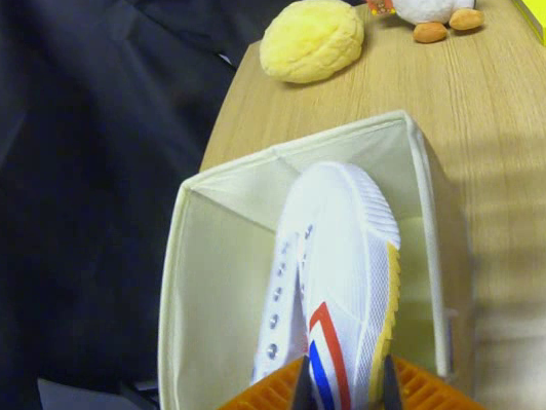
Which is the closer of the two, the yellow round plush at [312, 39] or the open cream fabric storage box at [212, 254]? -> open cream fabric storage box
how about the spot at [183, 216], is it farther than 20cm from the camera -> yes
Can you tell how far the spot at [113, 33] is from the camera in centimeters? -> 77.2
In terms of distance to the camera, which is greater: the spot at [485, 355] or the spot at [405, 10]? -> spot at [405, 10]
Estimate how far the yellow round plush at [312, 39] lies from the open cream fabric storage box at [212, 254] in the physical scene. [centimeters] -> 35.7
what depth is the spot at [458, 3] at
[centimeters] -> 33.7
